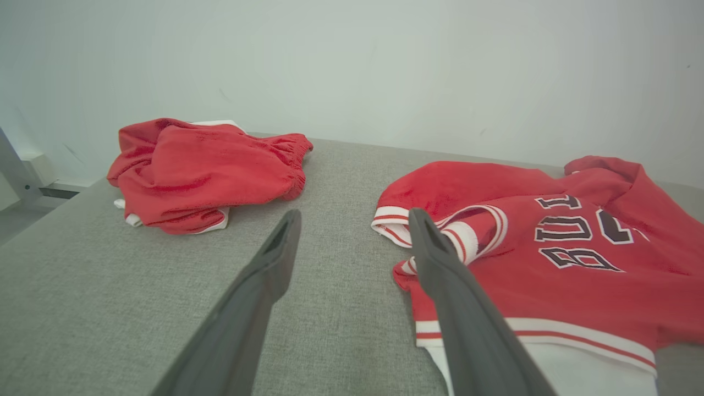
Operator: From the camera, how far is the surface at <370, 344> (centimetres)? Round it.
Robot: It's 18 cm away.
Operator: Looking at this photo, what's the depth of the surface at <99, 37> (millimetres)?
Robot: That's 543 mm.
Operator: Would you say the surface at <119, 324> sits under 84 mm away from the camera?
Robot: Nope
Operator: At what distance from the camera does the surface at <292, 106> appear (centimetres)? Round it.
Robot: Depth: 60 cm.
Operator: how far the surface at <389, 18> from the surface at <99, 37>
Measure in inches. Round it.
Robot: Around 25 in, point to point.
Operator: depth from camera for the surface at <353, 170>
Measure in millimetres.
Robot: Approximately 353 mm.
